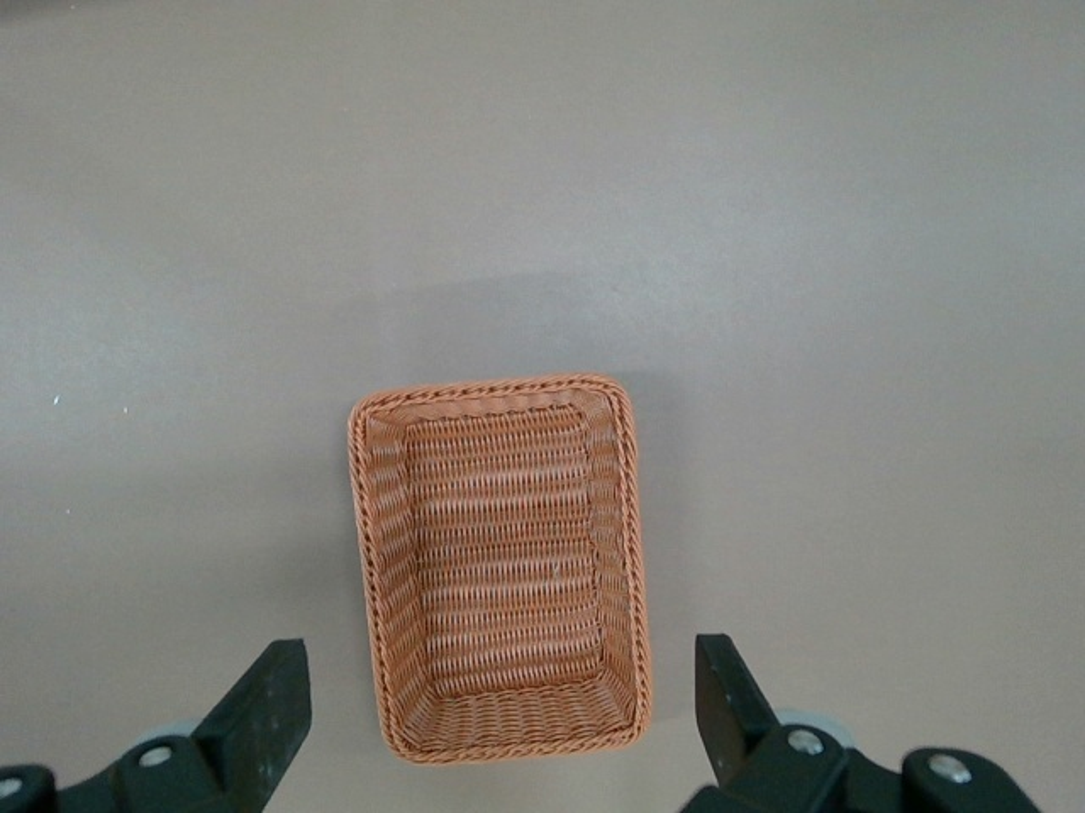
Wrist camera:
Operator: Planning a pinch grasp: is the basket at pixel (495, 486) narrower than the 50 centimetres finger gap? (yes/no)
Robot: Yes
